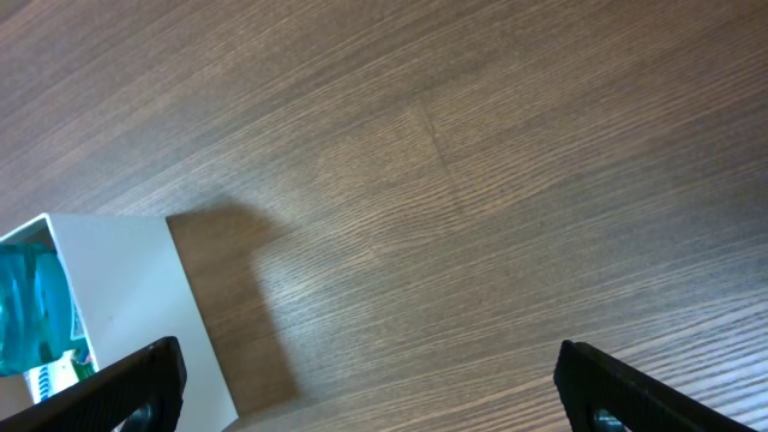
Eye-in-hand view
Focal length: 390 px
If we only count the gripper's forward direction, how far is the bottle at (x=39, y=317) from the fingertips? 4.3in
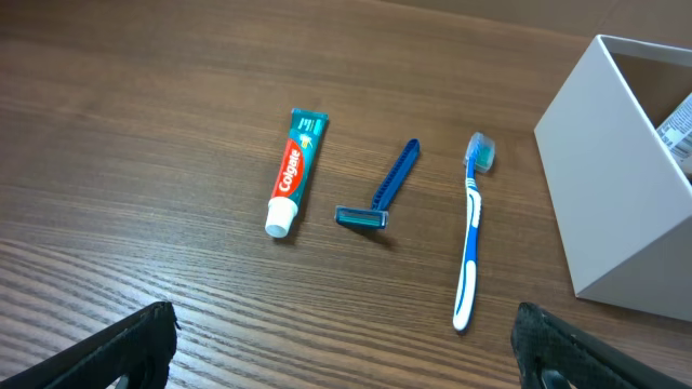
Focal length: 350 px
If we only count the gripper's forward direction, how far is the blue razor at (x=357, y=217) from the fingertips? 6.1in
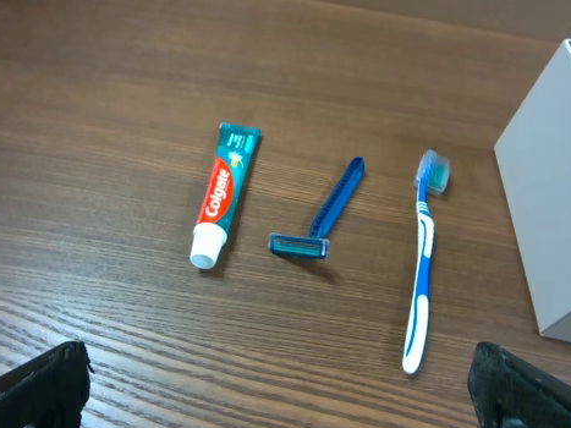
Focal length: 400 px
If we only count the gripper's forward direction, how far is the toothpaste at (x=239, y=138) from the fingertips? 9.7in
